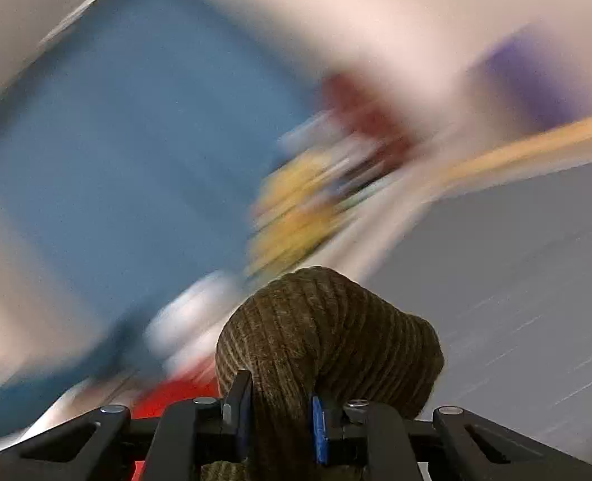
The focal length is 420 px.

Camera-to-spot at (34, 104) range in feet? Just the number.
6.5
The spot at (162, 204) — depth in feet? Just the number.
6.8
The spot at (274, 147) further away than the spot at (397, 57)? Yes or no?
Yes.
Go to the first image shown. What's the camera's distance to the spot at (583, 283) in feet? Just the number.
1.6
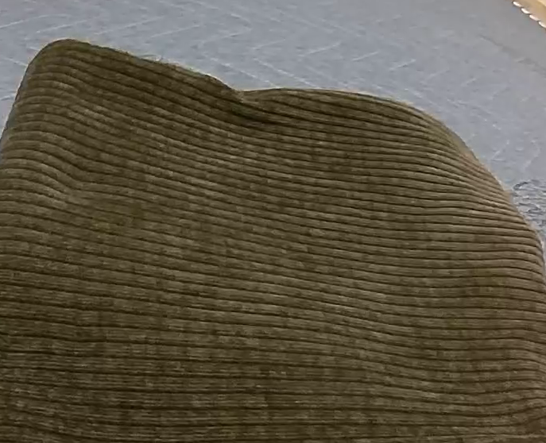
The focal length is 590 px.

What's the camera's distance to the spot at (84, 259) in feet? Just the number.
0.7
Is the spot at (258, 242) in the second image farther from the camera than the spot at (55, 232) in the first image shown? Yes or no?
No.
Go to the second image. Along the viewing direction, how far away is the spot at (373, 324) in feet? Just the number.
0.8
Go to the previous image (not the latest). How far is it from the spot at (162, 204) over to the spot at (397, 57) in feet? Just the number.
4.4
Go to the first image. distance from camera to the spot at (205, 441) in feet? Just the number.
0.3
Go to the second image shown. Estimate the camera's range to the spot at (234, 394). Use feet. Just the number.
0.7
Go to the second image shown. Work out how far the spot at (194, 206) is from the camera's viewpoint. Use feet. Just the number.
0.8
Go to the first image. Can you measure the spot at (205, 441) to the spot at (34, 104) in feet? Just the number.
8.3
